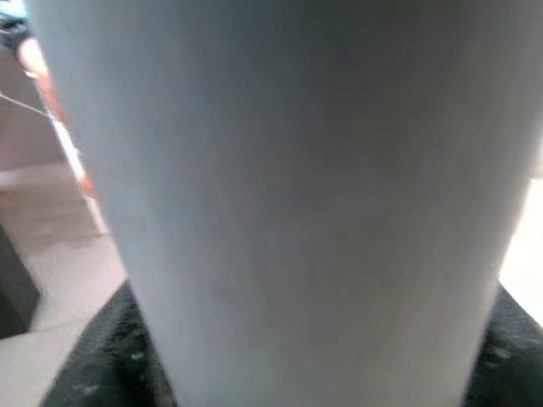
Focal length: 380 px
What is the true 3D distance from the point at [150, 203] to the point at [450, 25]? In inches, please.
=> Around 1.7 in, point to point.
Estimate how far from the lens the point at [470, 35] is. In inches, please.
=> Around 1.6 in.
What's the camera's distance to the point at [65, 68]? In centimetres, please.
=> Roughly 4.9 cm.
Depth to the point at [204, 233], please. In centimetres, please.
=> I'd estimate 5.2 cm.
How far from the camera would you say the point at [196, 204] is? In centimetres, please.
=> Close to 5.0 cm.
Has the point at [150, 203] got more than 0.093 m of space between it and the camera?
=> No.
